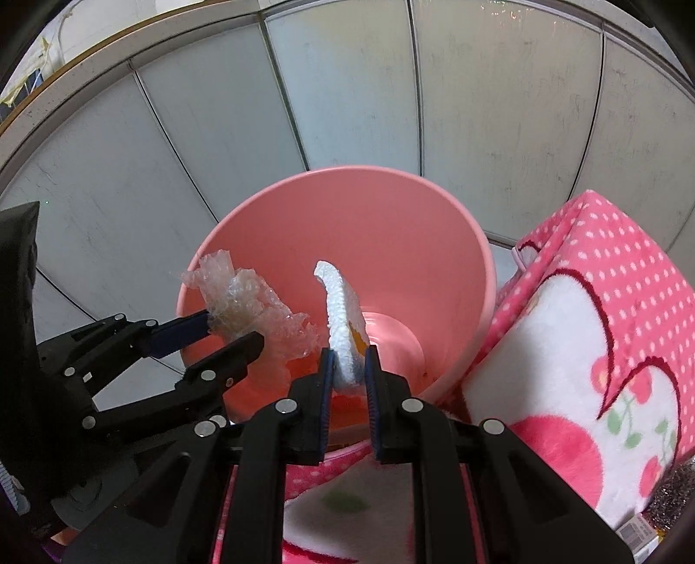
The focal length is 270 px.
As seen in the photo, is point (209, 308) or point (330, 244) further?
point (330, 244)

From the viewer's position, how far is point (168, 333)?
0.417 feet

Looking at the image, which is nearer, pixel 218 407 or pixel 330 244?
pixel 218 407

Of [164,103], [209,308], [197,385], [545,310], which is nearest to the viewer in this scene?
[197,385]

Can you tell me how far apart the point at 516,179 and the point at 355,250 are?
49.9 centimetres

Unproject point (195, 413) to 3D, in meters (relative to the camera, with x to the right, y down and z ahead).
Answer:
(-0.061, 0.050, 0.085)

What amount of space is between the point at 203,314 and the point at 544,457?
209mm

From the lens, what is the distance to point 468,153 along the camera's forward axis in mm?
531

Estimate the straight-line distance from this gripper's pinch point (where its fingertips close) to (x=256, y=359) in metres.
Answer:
0.063

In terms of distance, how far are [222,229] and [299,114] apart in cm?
62.2

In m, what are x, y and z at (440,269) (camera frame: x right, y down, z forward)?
(0.078, -0.015, 0.219)

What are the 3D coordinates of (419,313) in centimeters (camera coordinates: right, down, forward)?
(8.3, 3.1, 30.4)

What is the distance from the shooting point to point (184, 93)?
36.1 cm

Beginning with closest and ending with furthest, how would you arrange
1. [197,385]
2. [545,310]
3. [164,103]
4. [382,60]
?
[197,385], [545,310], [164,103], [382,60]

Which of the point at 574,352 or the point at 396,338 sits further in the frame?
the point at 396,338

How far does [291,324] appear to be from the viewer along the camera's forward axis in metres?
0.159

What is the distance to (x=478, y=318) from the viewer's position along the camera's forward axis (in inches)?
5.02

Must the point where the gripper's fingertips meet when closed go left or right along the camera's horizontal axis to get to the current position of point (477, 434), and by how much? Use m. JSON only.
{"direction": "right", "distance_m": 0.037}

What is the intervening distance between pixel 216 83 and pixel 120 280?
467 mm

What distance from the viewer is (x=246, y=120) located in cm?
53.9

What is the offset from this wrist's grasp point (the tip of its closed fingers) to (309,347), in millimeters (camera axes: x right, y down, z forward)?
(-26, 2, 36)

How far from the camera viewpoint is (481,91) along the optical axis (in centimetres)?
39.0

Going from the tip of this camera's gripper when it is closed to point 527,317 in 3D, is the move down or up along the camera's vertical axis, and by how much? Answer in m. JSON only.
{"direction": "up", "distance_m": 0.019}

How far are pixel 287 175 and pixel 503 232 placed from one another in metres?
0.659

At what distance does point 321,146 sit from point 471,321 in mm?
741

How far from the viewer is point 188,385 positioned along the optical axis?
96mm

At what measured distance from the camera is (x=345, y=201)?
0.251m
